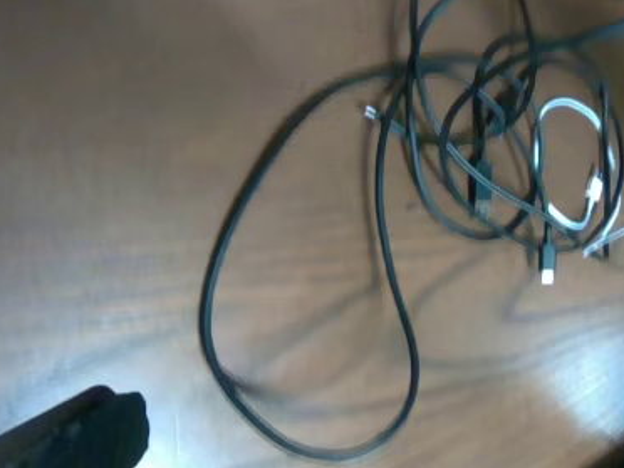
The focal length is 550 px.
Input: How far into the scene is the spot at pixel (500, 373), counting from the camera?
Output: 36.3 centimetres
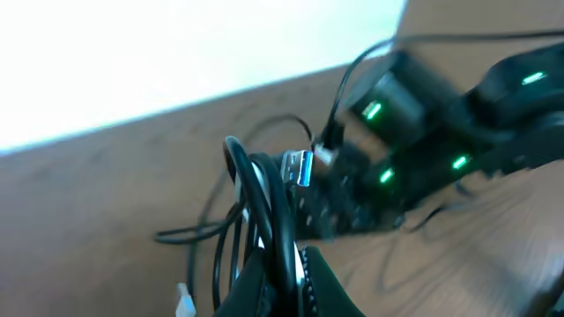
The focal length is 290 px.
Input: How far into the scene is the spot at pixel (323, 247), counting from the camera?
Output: 45.8 centimetres
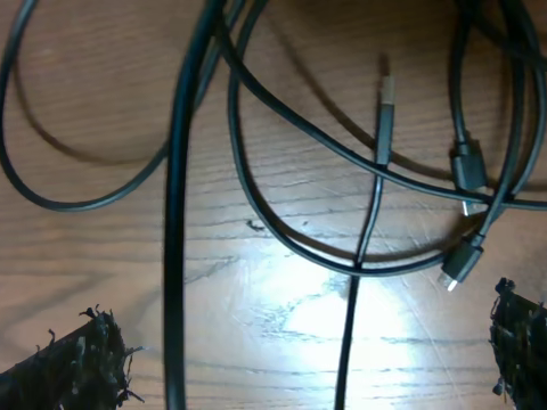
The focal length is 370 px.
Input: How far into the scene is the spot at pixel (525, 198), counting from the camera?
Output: 17.3 centimetres
